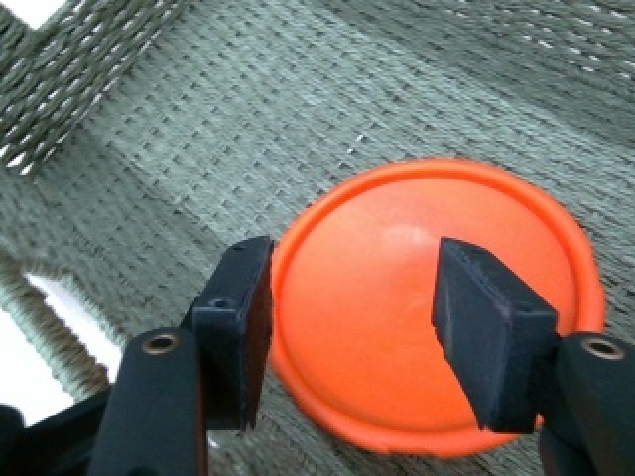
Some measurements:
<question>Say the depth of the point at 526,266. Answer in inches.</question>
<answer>~8 inches.</answer>
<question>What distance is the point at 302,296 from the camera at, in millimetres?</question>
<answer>~216 millimetres.</answer>
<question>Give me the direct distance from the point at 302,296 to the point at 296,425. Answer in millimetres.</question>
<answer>~67 millimetres.</answer>
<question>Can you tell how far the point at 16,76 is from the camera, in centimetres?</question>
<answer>~26 centimetres.</answer>
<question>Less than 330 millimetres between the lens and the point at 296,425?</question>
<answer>Yes.</answer>
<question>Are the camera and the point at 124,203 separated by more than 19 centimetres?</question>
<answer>Yes.</answer>
